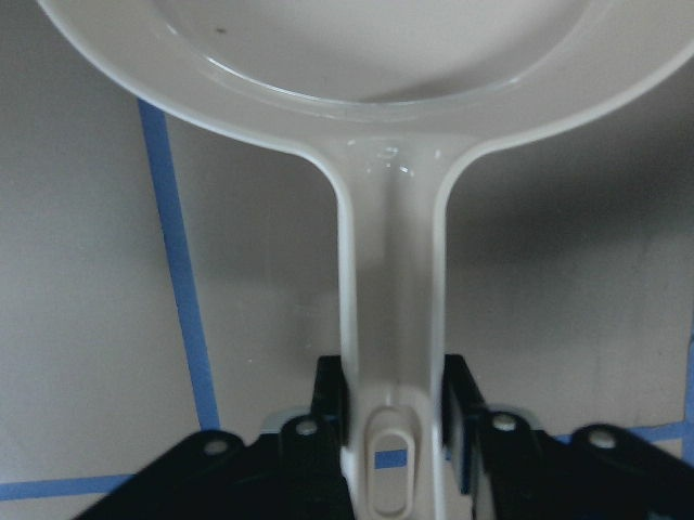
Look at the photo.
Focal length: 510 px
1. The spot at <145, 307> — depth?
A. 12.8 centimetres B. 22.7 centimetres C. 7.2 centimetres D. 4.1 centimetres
B.
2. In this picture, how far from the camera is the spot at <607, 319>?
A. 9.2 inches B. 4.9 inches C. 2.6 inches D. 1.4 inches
A.
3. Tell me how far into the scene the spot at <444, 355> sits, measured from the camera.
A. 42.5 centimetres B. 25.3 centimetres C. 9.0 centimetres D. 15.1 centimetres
D.
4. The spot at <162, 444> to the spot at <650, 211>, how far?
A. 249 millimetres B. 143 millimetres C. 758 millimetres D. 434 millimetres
A.
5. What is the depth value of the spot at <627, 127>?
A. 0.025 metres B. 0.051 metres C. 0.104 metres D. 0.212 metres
D.
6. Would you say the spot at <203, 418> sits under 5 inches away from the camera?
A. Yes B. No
B.
